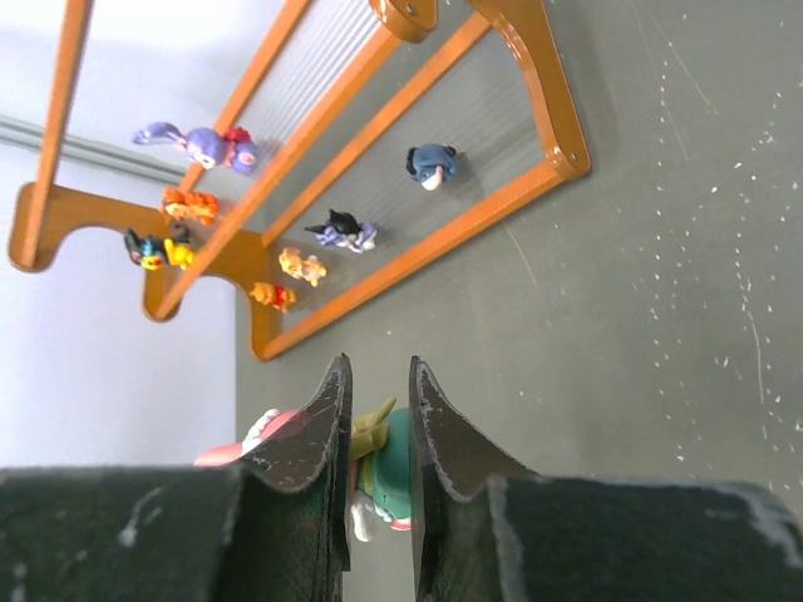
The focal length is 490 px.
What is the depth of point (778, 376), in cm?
23.5
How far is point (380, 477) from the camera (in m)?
0.127
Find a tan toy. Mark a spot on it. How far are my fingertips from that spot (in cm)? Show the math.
Where the fingertips would meet: pixel (388, 372), depth ~ 14.9 cm
Tan toy: pixel (299, 269), depth ~ 55.0 cm
Forward = object depth - fingertip depth = 55.0 - 14.9 = 40.1 cm
Right of the fingertips ~ -11.0 cm
Down from the fingertips ~ -6.0 cm
Distance = sqrt(forward**2 + right**2 + down**2) = sqrt(40.1**2 + (-11.0)**2 + (-6.0)**2) = 42.0 cm
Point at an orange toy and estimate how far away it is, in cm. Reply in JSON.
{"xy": [182, 206], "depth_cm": 45.0}
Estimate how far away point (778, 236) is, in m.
0.243
